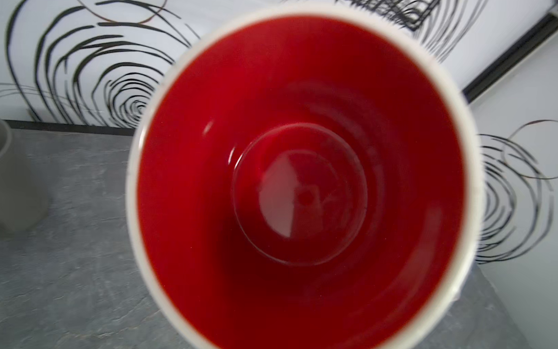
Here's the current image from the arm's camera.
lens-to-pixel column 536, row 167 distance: 551 millimeters
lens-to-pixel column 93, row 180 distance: 327 millimeters
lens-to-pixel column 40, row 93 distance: 341 millimeters
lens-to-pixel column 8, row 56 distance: 300 millimeters
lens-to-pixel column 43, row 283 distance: 241 millimeters
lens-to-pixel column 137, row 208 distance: 59 millimeters
